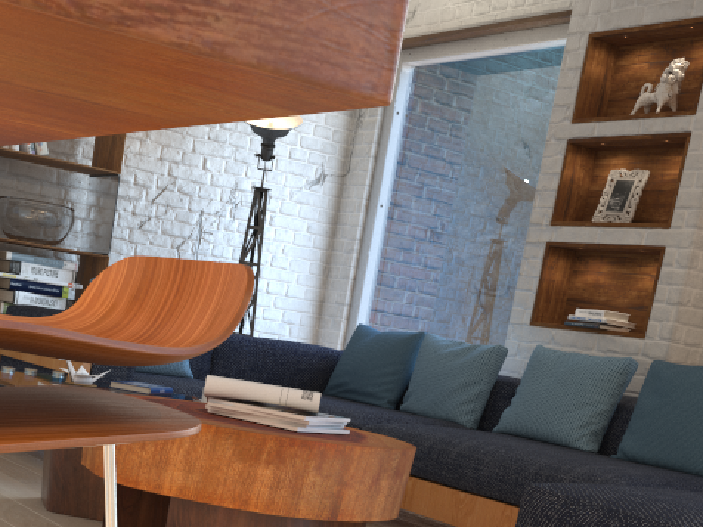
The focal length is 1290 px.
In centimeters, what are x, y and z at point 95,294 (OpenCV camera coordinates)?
(-29, 3, 151)

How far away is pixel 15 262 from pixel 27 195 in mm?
506

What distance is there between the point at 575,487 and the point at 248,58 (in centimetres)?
316

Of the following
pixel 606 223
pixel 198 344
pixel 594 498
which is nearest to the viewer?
pixel 198 344

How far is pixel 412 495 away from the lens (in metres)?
4.91

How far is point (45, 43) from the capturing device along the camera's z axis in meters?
0.77

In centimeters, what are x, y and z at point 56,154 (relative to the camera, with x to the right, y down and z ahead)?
(-151, -56, 684)

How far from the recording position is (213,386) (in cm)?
357

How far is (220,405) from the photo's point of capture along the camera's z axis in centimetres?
359

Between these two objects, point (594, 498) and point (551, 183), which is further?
point (551, 183)

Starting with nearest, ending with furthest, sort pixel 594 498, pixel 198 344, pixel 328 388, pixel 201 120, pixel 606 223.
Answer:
pixel 201 120 → pixel 198 344 → pixel 594 498 → pixel 606 223 → pixel 328 388

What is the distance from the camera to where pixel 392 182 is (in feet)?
25.1

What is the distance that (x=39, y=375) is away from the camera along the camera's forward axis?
182 inches

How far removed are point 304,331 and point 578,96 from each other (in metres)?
2.28

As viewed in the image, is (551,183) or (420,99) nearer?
(551,183)

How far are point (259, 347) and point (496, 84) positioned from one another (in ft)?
5.98

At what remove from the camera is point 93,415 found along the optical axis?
1.22 m

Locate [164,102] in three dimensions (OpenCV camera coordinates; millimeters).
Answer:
(-127, -106, 915)

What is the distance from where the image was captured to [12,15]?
2.31 feet

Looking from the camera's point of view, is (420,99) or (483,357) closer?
(483,357)

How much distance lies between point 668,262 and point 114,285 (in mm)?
4342

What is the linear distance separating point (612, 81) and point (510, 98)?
2.56ft

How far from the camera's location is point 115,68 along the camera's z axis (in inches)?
32.0
